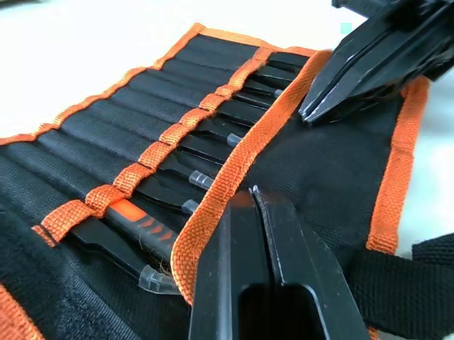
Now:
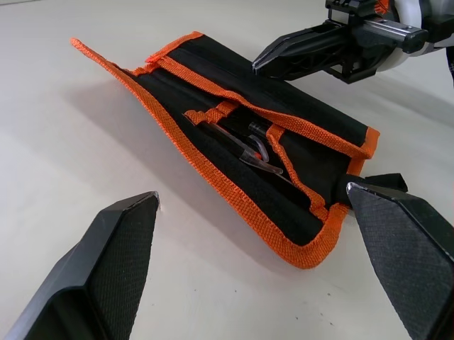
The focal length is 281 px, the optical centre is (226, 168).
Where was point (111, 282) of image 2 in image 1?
on the gripper
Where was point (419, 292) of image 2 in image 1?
on the gripper
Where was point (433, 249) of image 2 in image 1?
on the gripper
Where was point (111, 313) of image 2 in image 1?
on the gripper
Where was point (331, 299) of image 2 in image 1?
out of view
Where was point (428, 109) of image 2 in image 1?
out of view
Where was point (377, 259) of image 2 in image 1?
on the gripper
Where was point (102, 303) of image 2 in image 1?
on the gripper
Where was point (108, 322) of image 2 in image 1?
on the gripper
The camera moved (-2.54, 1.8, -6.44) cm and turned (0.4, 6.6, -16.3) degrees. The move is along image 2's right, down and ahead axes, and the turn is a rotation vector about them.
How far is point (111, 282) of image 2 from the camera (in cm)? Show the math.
Match in image 1: it moves with the camera, so can't triangulate
Depth by eye ≈ 6.4 cm
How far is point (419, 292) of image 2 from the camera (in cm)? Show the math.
Match in image 1: it moves with the camera, so can't triangulate
Depth by eye ≈ 6.5 cm
